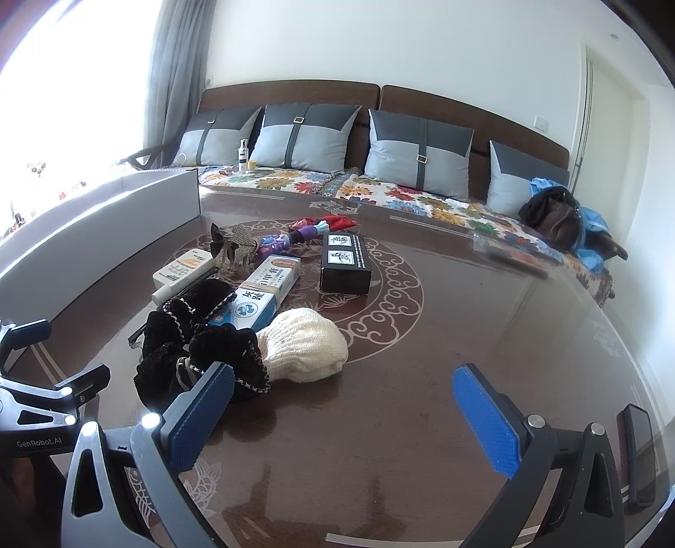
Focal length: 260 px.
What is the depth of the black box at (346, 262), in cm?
30.2
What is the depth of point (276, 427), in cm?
16.4
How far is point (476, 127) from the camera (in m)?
1.12
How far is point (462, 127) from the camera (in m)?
1.12
